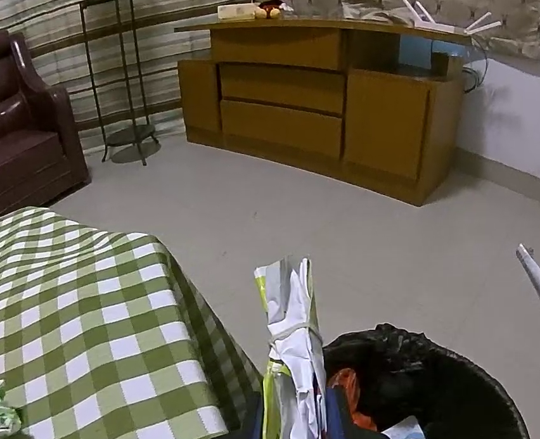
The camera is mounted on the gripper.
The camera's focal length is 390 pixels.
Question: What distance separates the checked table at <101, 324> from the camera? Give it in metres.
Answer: Estimated at 0.180 m.

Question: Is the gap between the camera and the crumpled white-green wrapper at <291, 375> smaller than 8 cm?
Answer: no

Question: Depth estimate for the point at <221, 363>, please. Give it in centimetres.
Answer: Roughly 31.7 cm from the viewpoint.

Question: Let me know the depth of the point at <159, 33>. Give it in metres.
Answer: About 1.840 m.

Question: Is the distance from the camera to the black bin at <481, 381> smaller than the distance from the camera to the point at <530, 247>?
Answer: yes

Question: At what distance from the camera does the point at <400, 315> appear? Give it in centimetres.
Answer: Close to 91.2 cm.

